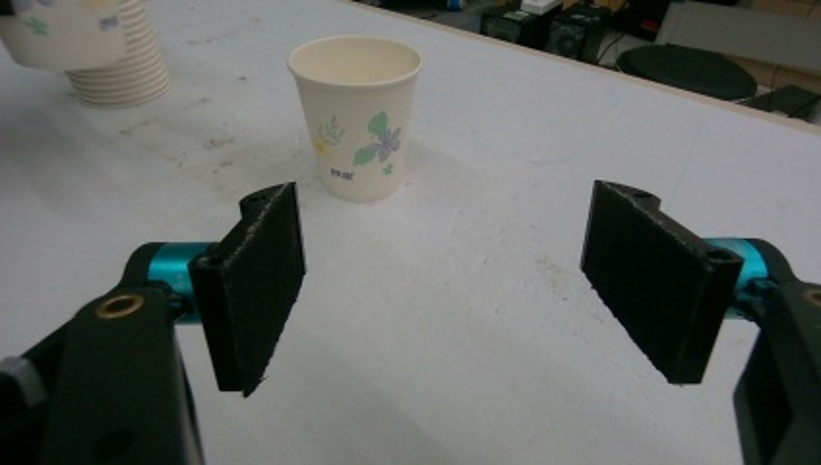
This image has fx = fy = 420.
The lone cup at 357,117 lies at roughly 22 centimetres from the camera.
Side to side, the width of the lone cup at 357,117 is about 6 centimetres.
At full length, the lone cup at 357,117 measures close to 10 centimetres.
